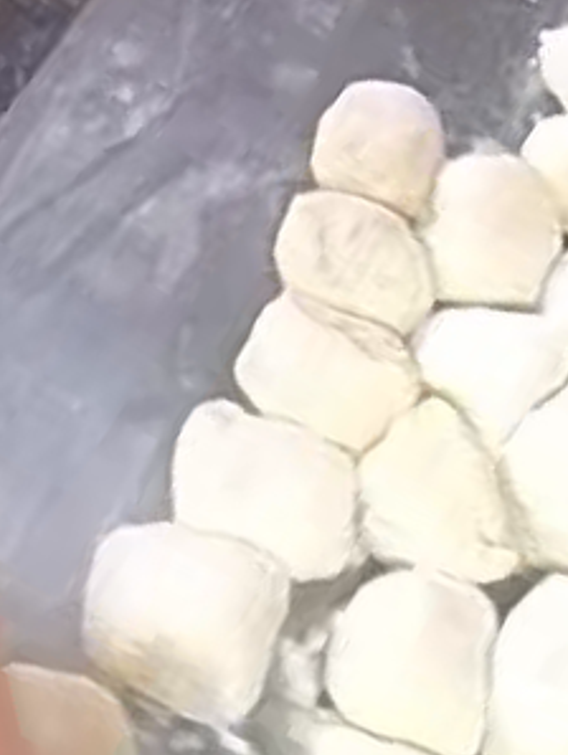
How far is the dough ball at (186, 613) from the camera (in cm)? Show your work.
Edge pixels: (83, 584), (278, 646)
Real span: about 5.7 cm
Span in pixels = sqrt((278 - 83)^2 + (646 - 584)^2) = 205 px
Focal length: about 1600 px
Depth = focal length * real span / span in pixels = 1600 * 5.7 / 205 = 44.5 cm
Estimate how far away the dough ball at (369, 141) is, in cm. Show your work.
Edge pixels: (318, 120), (444, 163)
Real span: about 4.5 cm
Span in pixels = sqrt((444 - 318)^2 + (163 - 120)^2) = 133 px
Depth = focal length * real span / span in pixels = 1600 * 4.5 / 133 = 54.1 cm
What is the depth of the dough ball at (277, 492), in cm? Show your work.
Edge pixels: (174, 445), (359, 539)
Real span: about 6.1 cm
Span in pixels = sqrt((359 - 174)^2 + (539 - 445)^2) = 208 px
Depth = focal length * real span / span in pixels = 1600 * 6.1 / 208 = 46.9 cm
